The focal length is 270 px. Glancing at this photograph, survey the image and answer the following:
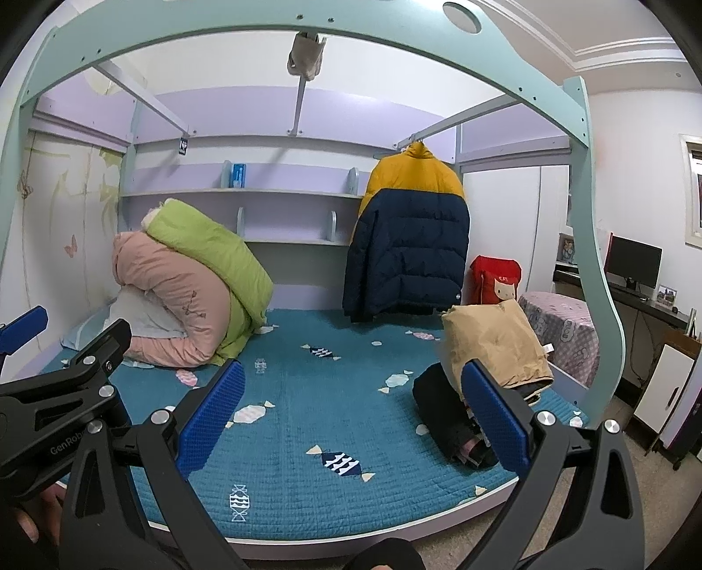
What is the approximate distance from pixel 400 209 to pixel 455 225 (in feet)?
0.781

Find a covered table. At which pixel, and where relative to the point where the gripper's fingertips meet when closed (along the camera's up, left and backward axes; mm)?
(566, 333), offset (-145, -803, -644)

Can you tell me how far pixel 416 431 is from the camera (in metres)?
0.625

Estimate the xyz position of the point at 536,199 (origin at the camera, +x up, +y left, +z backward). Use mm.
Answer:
(586, -1235, -1452)

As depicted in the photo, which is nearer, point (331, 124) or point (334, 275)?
point (331, 124)

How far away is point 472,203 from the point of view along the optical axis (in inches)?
54.03

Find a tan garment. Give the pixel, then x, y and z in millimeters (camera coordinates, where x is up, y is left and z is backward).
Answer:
[494,347], at (-129, -296, -504)

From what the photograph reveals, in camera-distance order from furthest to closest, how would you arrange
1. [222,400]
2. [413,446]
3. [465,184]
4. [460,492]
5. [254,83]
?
1. [465,184]
2. [254,83]
3. [413,446]
4. [460,492]
5. [222,400]

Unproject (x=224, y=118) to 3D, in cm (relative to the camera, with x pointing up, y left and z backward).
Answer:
(72.7, 56.0, -90.5)

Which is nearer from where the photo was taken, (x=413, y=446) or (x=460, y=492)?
(x=460, y=492)

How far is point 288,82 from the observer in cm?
90.4

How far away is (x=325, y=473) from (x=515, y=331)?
0.530m

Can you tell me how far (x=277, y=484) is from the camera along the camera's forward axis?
1.415 feet

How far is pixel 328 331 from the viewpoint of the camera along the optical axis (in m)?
1.111

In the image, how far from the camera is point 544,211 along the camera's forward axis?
1.497m

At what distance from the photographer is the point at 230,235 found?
86.1cm

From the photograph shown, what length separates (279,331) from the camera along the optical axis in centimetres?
105.7

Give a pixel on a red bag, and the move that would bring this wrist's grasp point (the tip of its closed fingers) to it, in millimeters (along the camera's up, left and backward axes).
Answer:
[496,281], offset (64, -824, -1278)

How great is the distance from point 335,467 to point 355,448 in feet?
0.253

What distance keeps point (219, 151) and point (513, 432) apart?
1.269m
